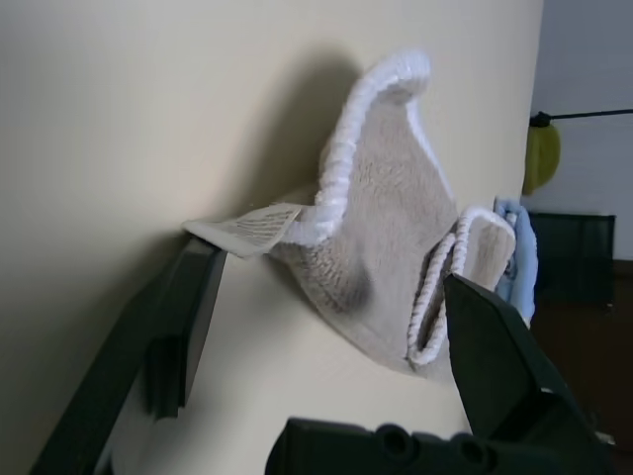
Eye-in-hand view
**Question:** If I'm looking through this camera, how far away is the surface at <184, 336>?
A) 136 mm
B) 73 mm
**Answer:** B

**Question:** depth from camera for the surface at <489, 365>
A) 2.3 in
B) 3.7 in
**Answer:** B

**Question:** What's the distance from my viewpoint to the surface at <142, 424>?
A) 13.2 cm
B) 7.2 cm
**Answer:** B

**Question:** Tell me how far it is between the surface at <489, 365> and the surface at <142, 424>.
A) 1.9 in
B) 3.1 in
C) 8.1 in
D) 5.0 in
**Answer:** B

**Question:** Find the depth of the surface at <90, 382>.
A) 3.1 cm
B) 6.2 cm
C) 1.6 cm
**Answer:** B

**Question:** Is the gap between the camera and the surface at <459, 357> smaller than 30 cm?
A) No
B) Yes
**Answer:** B

